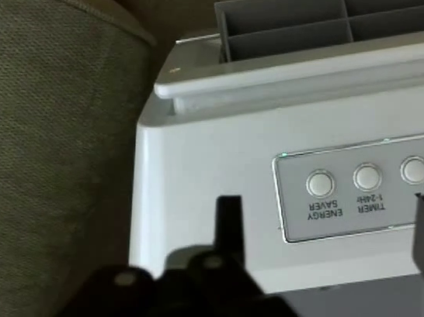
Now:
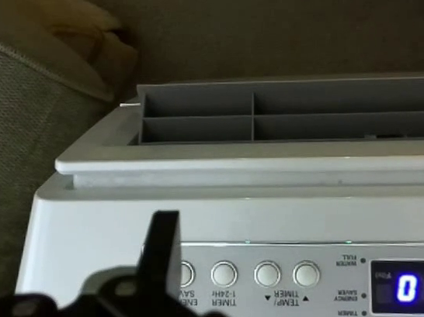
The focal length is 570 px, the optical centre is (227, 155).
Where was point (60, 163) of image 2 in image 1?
[159, 86]
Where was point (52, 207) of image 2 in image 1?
[161, 133]
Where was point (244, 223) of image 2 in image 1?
[380, 120]
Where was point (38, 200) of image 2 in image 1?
[143, 129]
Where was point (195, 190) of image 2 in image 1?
[313, 95]
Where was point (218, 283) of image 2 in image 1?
[363, 187]
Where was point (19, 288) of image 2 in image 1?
[136, 229]
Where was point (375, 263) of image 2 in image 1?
out of view
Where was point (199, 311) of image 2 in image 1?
[344, 222]
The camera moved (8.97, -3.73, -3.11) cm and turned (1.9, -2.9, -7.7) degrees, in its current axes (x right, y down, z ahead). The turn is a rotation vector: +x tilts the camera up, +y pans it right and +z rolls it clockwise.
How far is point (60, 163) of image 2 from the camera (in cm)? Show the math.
Match in image 1: (159, 86)
Lens distortion: small
Corrected for the turn = (159, 86) rotated by (-1.9, 2.9, 7.7) degrees = (197, 99)
Parallax in x = 197 - 60 = 137 px
Pixels from centre = 197 - 227 = -30 px
Depth = (focal length × move right - pixels from centre × move ahead) / parallax = (570 × 8.97 - (-30) × (-3.11)) / 137 = (5112.9 - 93.3) / 137 = 5019.6 / 137 = 36.6 cm
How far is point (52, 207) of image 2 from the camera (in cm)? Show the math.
Match in image 1: (161, 133)
Lens distortion: small
Corrected for the turn = (161, 133) rotated by (-1.9, 2.9, 7.7) degrees = (192, 145)
Parallax in x = 192 - 52 = 140 px
Pixels from centre = 192 - 227 = -35 px
Depth = (focal length × move right - pixels from centre × move ahead) / parallax = (570 × 8.97 - (-35) × (-3.11)) / 140 = (5112.9 - 108.85) / 140 = 5004.05 / 140 = 35.7 cm
